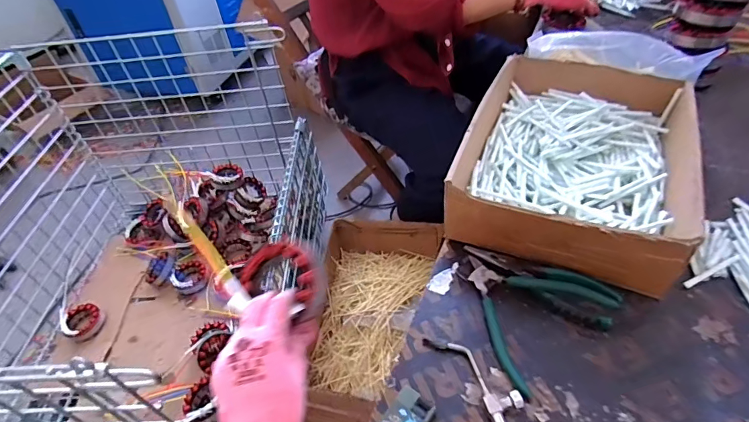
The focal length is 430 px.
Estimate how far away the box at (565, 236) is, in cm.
54.6
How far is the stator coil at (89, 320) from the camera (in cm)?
101.4
